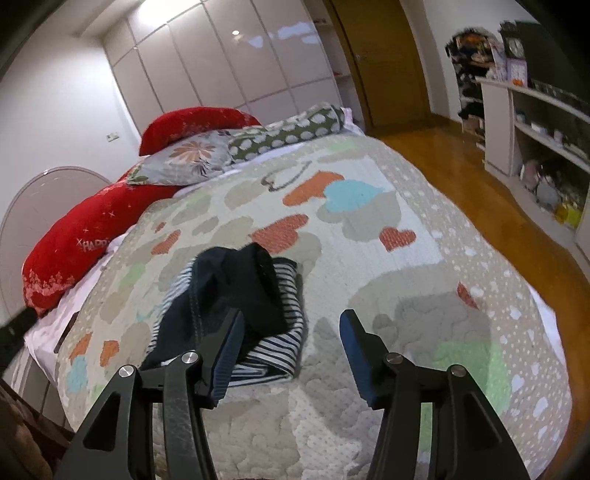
Of the pair the surface at (273, 98) and the surface at (411, 335), the one farther out is the surface at (273, 98).
The surface at (238, 415) and the surface at (301, 308) are 12.2 centimeters apart.
From the viewpoint of this photo, the surface at (205, 97) is 172.3 centimeters away.
Comparing the surface at (309, 324) with the surface at (278, 222), the nearer to the camera is the surface at (309, 324).
